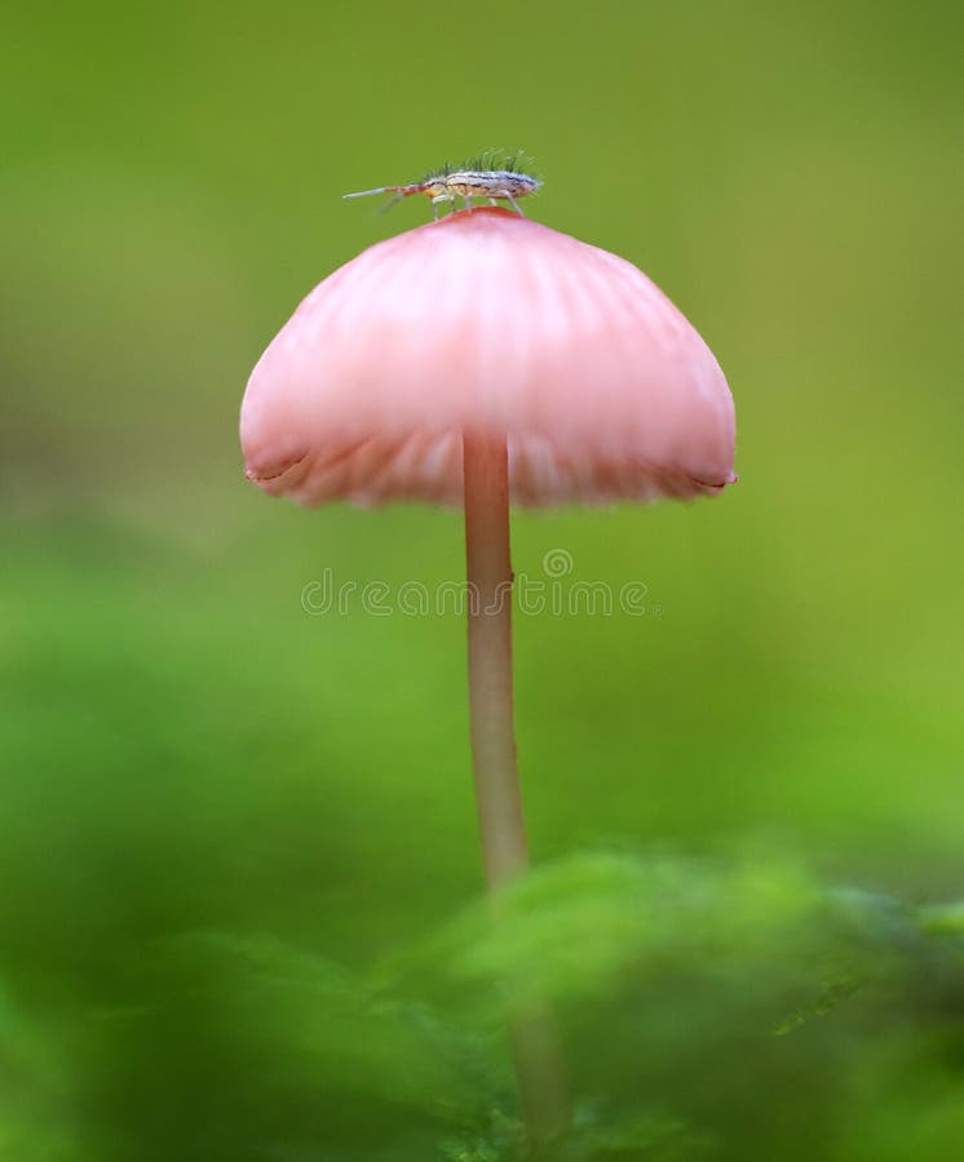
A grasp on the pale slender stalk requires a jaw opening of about 1 mm.
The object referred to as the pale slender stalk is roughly 20 mm long.
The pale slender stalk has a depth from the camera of 47 mm.
